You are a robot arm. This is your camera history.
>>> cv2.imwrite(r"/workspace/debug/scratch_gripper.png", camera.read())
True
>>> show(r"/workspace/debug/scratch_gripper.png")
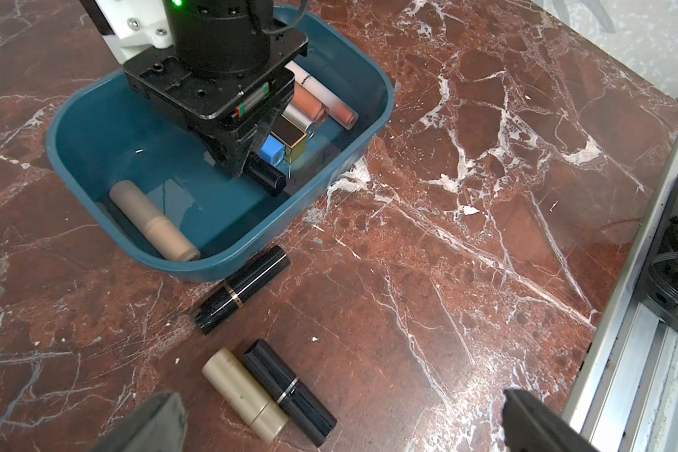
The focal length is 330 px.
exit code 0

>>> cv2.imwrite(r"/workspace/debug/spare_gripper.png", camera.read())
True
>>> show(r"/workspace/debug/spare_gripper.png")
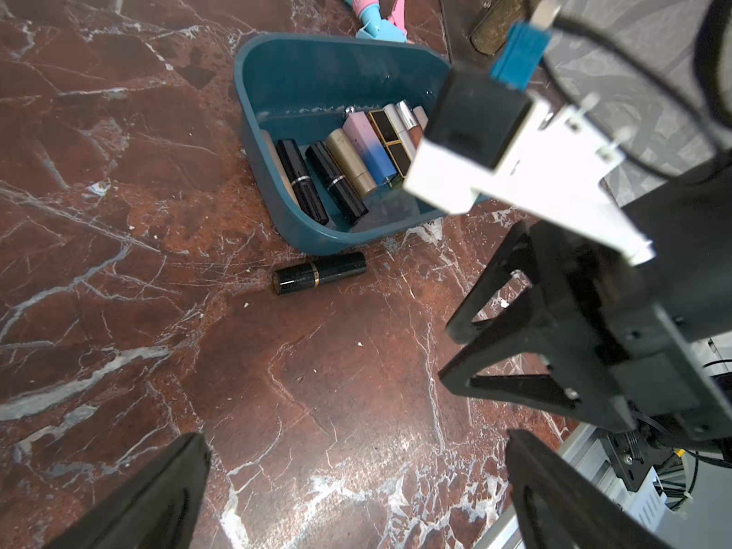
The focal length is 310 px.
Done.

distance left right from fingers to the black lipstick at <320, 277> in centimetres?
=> left by 2.7
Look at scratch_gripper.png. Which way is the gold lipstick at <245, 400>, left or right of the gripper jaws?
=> left
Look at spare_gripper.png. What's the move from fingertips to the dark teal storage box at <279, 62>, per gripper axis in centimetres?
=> left by 6.1; up by 11.8; forward by 23.3
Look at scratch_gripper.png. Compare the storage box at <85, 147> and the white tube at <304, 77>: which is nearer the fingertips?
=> storage box
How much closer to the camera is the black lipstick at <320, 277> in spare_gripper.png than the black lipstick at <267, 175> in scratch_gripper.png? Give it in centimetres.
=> 3.9
